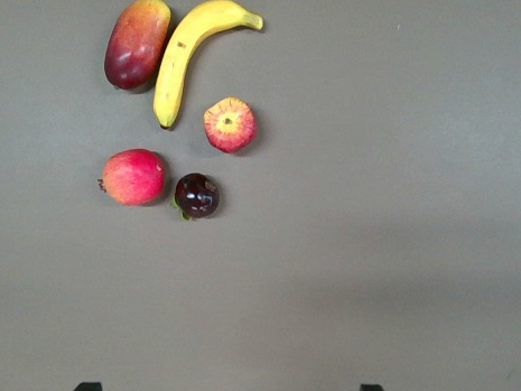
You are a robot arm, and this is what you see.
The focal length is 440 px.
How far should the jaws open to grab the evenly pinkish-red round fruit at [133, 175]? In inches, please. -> Measured across, the evenly pinkish-red round fruit at [133, 175] comes to 3.1 in.
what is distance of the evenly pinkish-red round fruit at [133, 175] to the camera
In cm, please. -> From where the picture was taken, the evenly pinkish-red round fruit at [133, 175] is about 55.4 cm away.
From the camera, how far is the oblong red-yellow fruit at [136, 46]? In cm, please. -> Seen from the camera, the oblong red-yellow fruit at [136, 46] lies at a depth of 54.1 cm.
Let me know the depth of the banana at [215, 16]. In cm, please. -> The banana at [215, 16] lies at roughly 55.2 cm from the camera.
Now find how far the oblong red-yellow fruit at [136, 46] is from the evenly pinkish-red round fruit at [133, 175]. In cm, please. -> The evenly pinkish-red round fruit at [133, 175] and the oblong red-yellow fruit at [136, 46] are 16.1 cm apart.
